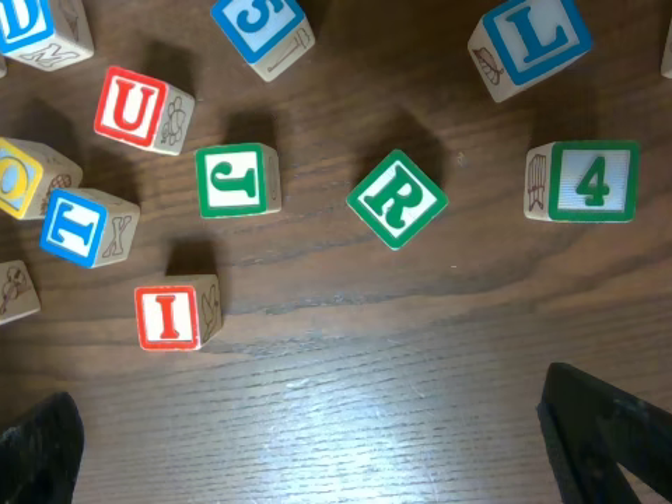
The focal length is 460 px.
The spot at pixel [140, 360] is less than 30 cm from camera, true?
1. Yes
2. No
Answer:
1.
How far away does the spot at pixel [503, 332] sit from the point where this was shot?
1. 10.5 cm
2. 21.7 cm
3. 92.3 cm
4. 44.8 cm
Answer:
2.
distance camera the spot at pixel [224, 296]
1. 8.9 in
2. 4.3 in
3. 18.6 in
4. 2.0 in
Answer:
1.
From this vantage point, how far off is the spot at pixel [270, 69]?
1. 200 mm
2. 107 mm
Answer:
1.
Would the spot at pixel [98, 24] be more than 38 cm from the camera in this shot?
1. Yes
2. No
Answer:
2.
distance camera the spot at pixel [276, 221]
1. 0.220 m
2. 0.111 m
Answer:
1.
